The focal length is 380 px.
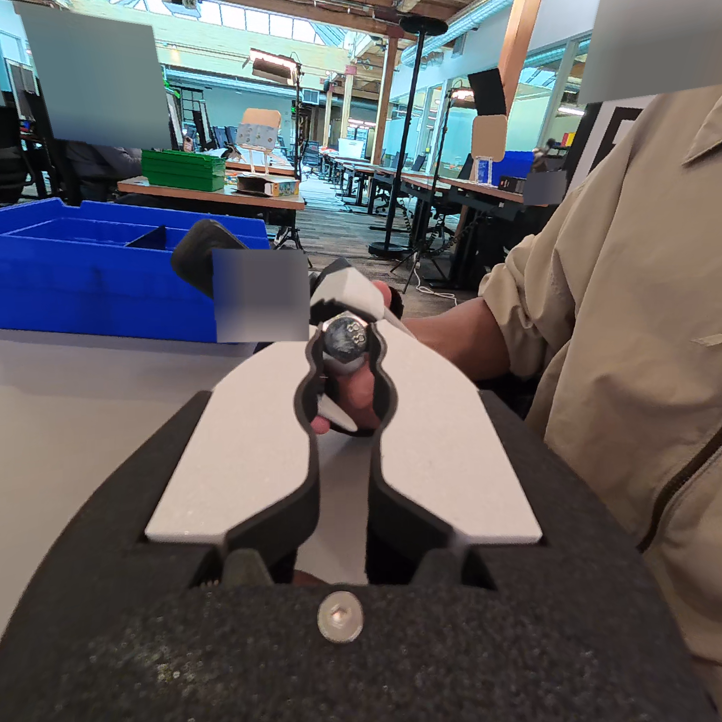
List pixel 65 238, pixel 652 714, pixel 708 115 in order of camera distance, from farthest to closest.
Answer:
pixel 65 238 → pixel 708 115 → pixel 652 714

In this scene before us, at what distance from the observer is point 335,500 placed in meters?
0.26

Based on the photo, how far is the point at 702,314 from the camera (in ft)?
0.85

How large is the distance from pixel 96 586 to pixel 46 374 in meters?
0.36

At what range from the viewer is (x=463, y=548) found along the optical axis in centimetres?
6.3

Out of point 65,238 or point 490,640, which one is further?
point 65,238

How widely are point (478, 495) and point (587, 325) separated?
0.31m

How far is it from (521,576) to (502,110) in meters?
2.64

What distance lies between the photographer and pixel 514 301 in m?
0.44

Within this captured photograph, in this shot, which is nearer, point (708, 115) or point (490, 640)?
point (490, 640)

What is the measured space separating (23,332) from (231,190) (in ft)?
5.04

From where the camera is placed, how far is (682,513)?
0.27 m

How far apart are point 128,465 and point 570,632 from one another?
0.259ft

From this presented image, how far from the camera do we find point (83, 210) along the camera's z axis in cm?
49.8

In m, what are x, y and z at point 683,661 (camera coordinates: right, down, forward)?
(0.041, 0.039, 0.051)

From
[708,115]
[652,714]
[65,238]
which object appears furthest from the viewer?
[65,238]

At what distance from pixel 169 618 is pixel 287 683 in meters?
0.02

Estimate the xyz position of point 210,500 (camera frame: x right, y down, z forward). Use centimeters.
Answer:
(-2.8, 2.5, 6.7)

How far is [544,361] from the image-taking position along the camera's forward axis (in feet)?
1.51

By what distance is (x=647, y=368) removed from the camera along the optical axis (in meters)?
0.28

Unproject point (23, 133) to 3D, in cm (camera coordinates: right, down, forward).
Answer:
(-291.8, -196.3, 308.9)

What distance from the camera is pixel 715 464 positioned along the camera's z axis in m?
0.25

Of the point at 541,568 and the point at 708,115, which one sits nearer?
the point at 541,568
